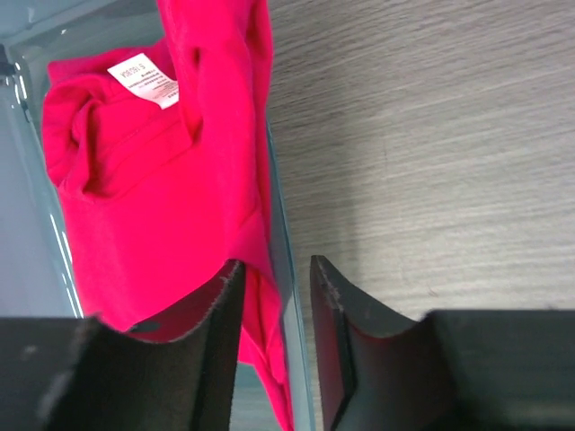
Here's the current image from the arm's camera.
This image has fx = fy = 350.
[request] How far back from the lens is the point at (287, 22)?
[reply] 208 millimeters
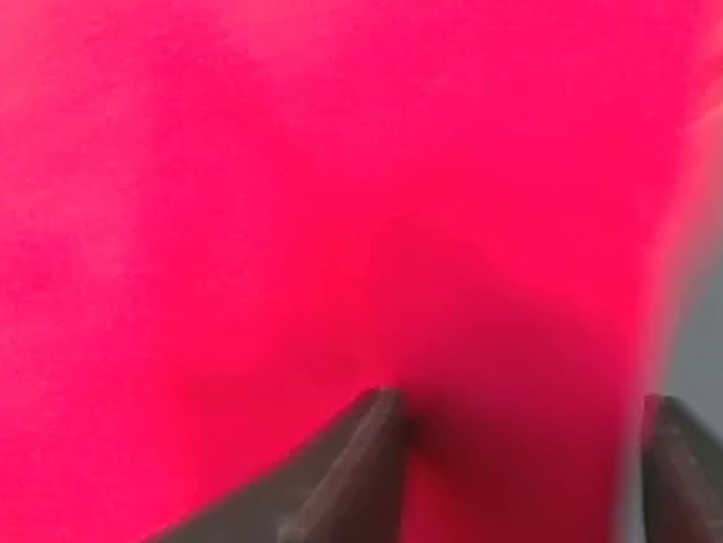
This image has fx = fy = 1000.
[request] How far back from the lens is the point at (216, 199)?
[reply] 191 millimeters
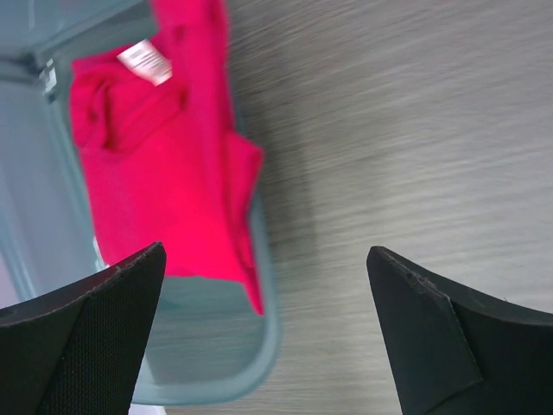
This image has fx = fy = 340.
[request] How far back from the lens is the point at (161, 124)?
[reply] 287 millimeters
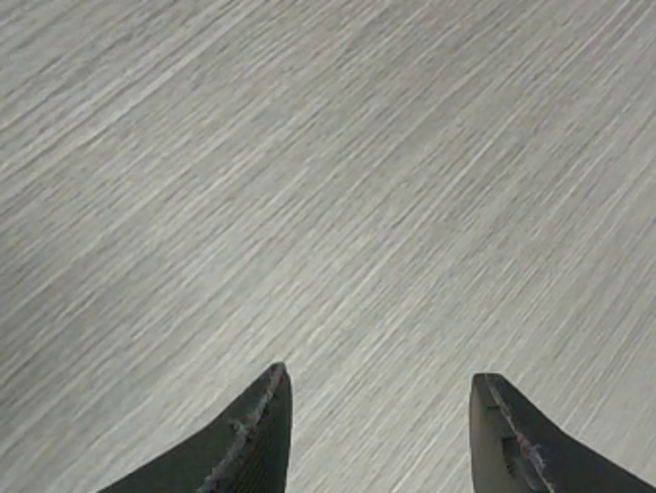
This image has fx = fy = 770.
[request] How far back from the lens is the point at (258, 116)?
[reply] 246 millimeters
